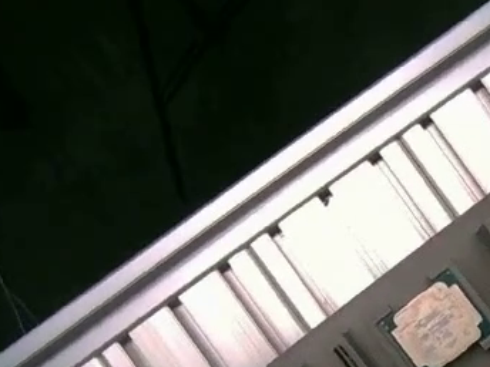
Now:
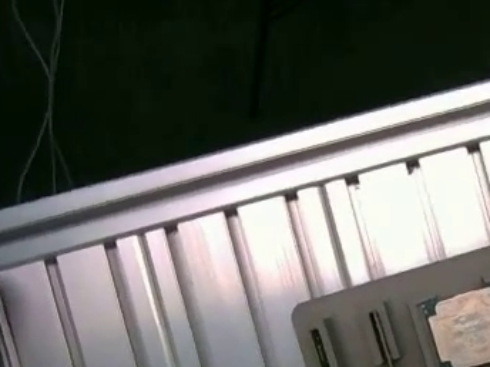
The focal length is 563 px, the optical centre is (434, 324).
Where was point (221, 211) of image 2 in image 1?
[165, 305]
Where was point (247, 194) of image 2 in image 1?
[183, 280]
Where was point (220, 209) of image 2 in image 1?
[163, 304]
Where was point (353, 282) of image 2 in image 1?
[311, 325]
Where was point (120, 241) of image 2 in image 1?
out of view
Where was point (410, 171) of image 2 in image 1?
[326, 202]
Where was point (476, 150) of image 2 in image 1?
[379, 159]
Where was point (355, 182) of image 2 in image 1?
[278, 232]
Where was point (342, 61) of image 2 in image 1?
[248, 115]
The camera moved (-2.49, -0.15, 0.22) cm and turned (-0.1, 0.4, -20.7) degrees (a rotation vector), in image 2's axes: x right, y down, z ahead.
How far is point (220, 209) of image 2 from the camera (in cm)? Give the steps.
In image 1: (163, 304)
Lens distortion: small
Corrected for the turn = (163, 304) rotated by (0.1, -0.4, 20.7) degrees = (183, 207)
Parallax in x = 183 - 220 = -37 px
Pixels from centre = 183 - 434 = -251 px
Depth = (focal length × move right - pixels from centre × move ahead) / parallax = (563 × (-2.49) - (-251) × 0.22) / (-37) = (-1401.87 - (-55.22)) / (-37) = -1346.65 / (-37) = 36.4 cm
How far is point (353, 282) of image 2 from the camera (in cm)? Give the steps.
In image 1: (311, 325)
Lens distortion: small
Corrected for the turn = (311, 325) rotated by (0.1, -0.4, 20.7) degrees = (315, 280)
Parallax in x = 315 - 353 = -38 px
Pixels from centre = 315 - 434 = -119 px
Depth = (focal length × move right - pixels from centre × move ahead) / parallax = (563 × (-2.49) - (-119) × 0.22) / (-38) = (-1401.87 - (-26.18)) / (-38) = -1375.69 / (-38) = 36.2 cm
